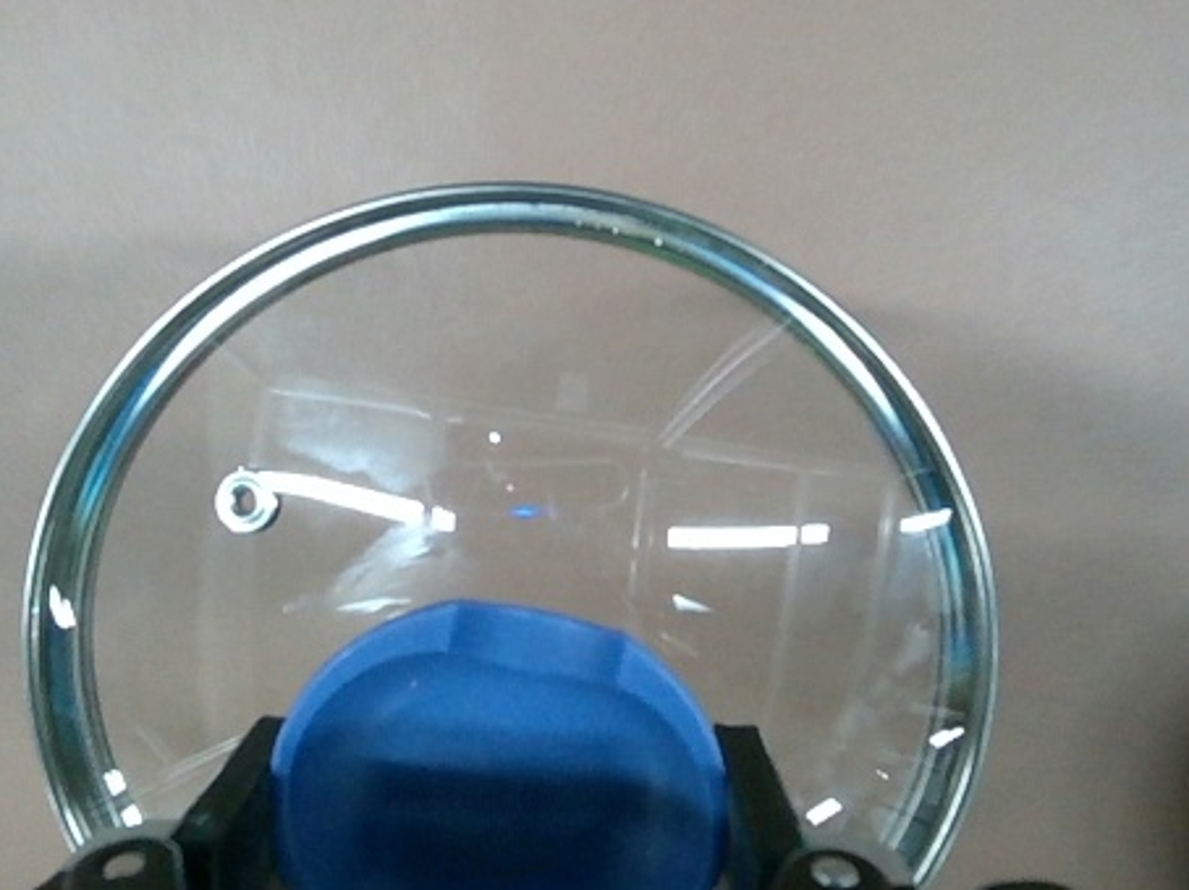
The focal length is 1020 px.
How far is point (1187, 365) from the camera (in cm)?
32.2
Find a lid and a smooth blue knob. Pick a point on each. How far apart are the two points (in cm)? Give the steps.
Lid: pixel (512, 569), depth: about 31.7 cm
Smooth blue knob: pixel (501, 799), depth: about 13.5 cm
Offset across the image: about 1.0 cm
Depth offset = 31.7 - 13.5 = 18.2 cm
Total distance = sqrt(offset across the image^2 + depth offset^2) = sqrt(1.0^2 + 18.2^2) = 18.2 cm
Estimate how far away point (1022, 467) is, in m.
0.330
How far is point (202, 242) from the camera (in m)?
0.335
